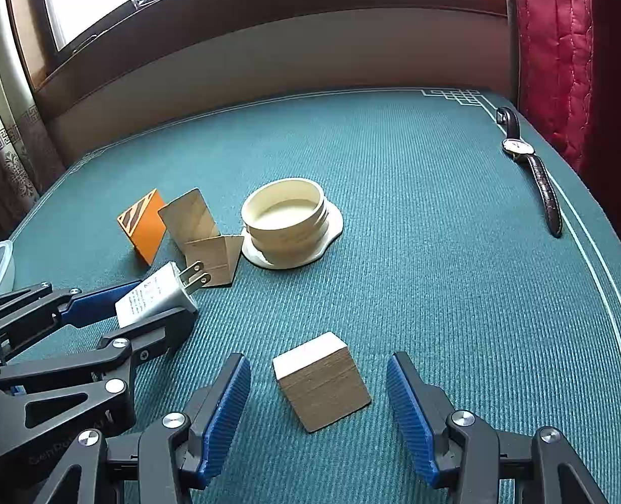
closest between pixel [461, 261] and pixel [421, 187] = Pixel [461, 261]
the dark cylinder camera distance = Not in view
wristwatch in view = True
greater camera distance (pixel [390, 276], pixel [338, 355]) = Pixel [390, 276]
